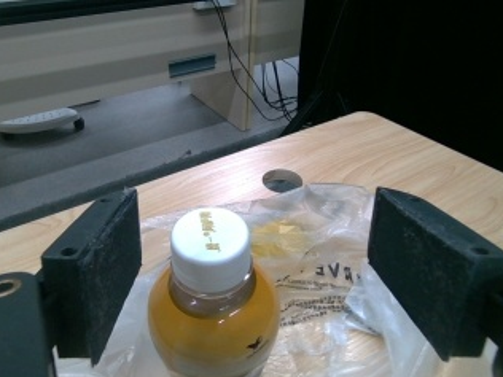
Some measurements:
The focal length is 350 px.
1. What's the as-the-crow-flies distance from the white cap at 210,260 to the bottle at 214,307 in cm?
Just about 2.4cm.
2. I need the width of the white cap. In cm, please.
Around 2.7cm, I'd say.
